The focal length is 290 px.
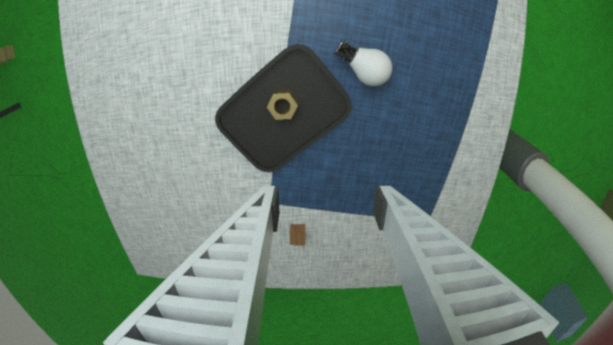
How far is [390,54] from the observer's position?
1.246ft

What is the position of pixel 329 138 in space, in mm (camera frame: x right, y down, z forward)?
(36, -54, 446)

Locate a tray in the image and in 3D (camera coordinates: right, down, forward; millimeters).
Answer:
[283,136], at (-36, -56, 443)

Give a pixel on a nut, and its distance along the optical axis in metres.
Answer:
(280,112), 0.413 metres

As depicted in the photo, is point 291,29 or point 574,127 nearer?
point 291,29

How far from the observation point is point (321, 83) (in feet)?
1.319

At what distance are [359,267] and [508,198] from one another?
3.883 ft

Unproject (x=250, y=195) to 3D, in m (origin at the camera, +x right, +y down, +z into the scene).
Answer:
(-0.100, 0.041, 0.503)

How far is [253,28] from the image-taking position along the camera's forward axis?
36.8cm

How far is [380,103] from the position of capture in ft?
1.366

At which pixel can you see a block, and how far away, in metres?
(297, 234), 0.507 metres

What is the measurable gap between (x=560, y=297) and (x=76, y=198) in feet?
12.165

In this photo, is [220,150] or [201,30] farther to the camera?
[220,150]

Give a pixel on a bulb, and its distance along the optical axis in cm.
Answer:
(366,63), 34.5 cm

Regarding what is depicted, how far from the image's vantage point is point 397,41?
0.370 meters

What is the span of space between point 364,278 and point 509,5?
617 mm

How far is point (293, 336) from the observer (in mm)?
1877

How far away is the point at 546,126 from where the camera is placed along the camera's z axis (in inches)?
41.61

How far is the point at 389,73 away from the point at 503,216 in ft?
4.710

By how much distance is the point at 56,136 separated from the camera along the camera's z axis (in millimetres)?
1135

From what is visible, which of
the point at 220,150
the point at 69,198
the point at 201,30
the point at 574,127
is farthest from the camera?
the point at 69,198
